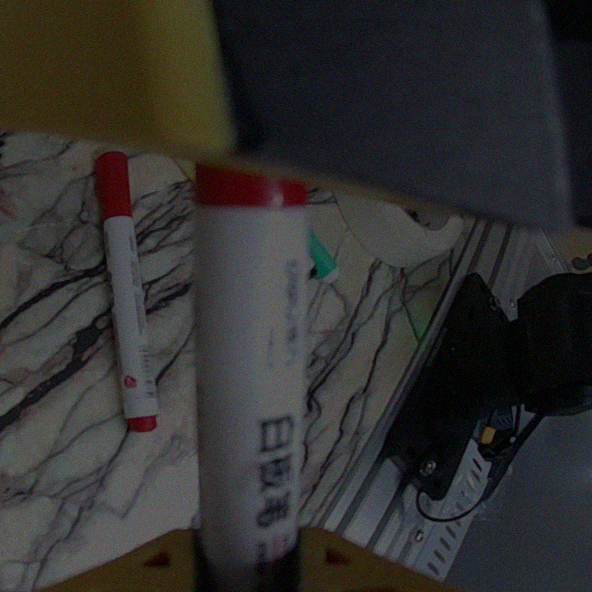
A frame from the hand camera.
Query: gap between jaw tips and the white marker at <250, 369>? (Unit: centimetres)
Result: The white marker at <250, 369> is located 4 cm from the end effector's fingertips.
